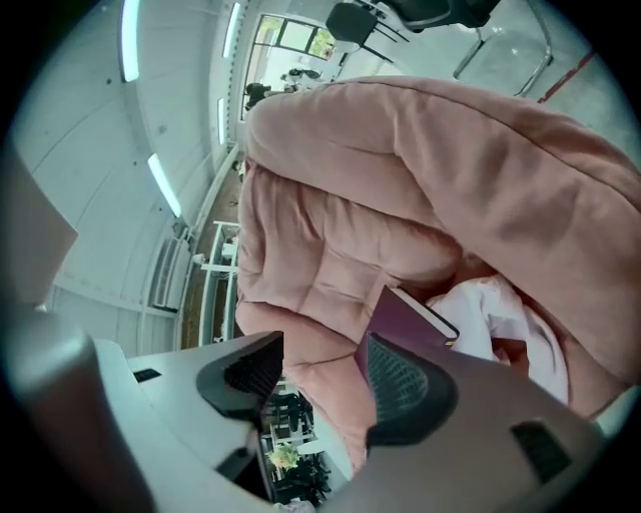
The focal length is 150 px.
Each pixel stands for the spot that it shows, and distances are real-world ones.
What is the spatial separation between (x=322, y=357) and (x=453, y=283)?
0.375 meters

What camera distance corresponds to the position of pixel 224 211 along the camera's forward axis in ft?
11.662

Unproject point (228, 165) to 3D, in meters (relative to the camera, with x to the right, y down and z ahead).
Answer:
(-3.176, -3.111, 3.989)

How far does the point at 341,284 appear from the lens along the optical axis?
0.368 m

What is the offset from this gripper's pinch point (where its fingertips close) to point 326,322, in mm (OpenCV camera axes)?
(8, 121, 303)

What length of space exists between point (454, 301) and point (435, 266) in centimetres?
7.8

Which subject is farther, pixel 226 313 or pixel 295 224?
pixel 226 313

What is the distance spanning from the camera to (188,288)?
2.654 meters

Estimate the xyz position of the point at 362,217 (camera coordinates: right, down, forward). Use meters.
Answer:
(0.070, -0.082, 0.281)

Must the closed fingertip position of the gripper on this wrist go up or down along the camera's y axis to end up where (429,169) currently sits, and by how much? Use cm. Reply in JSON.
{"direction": "up", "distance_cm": 14.9}

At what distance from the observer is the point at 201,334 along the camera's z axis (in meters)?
1.988

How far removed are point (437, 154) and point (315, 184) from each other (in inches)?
8.49

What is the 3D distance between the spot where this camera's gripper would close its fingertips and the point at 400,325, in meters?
0.205

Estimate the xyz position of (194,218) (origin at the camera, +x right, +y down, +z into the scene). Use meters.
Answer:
(-3.426, -1.090, 3.161)

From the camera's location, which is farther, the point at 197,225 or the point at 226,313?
the point at 197,225

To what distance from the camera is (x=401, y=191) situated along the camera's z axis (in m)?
0.196

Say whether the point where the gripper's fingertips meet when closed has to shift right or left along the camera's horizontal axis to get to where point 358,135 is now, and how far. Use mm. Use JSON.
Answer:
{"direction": "right", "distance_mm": 45}

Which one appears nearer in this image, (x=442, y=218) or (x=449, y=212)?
(x=449, y=212)

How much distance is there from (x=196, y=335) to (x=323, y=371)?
140.60 inches

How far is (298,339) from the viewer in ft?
1.315

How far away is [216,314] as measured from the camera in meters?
2.684

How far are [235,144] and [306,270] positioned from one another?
6358 mm

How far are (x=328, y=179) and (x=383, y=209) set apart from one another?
0.110 meters

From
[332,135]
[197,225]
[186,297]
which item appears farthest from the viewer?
[197,225]

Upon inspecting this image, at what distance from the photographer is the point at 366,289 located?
35.8 centimetres

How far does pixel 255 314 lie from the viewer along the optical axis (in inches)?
17.56

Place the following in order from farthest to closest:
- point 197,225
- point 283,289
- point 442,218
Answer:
1. point 197,225
2. point 283,289
3. point 442,218
